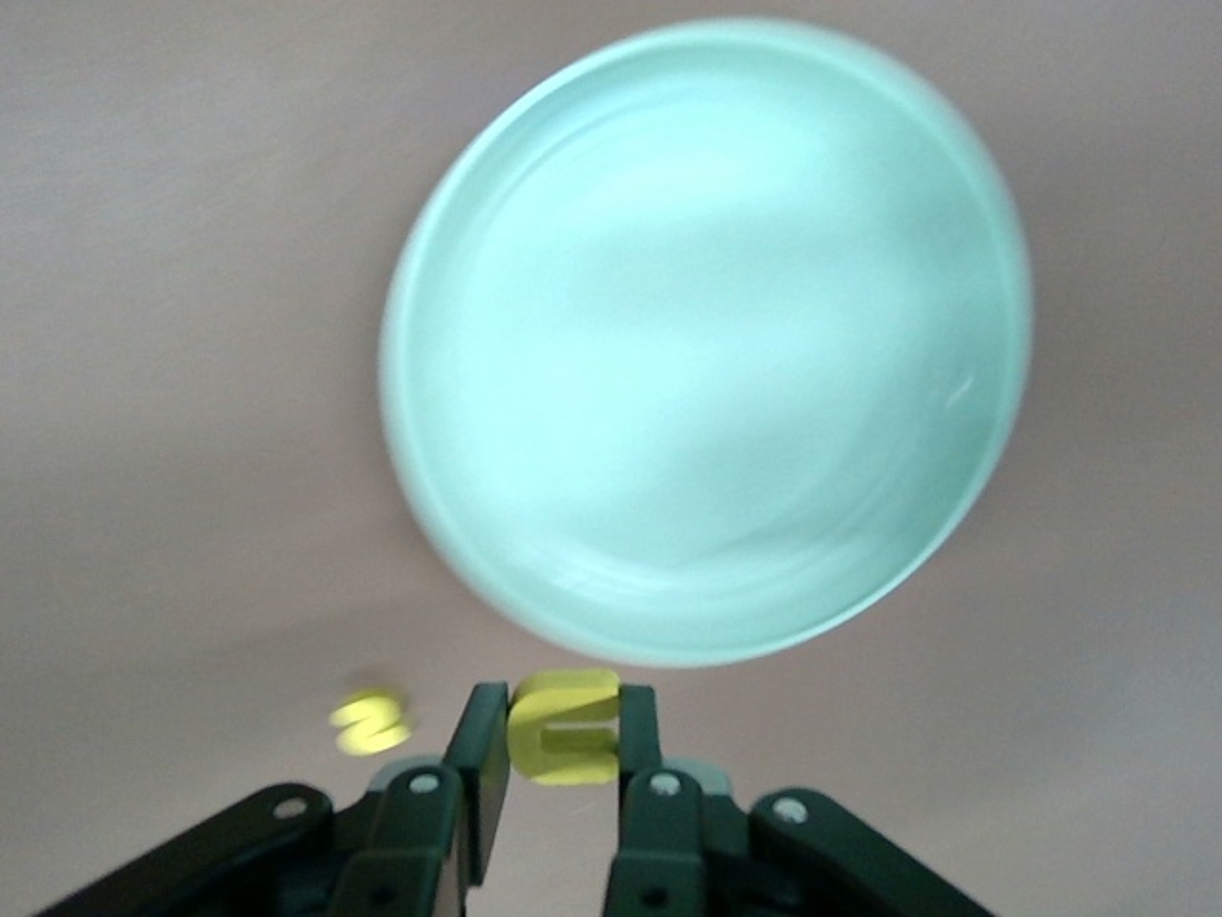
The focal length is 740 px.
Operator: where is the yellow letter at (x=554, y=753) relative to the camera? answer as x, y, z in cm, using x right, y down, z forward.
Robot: -1.3, 6.1, 15.3
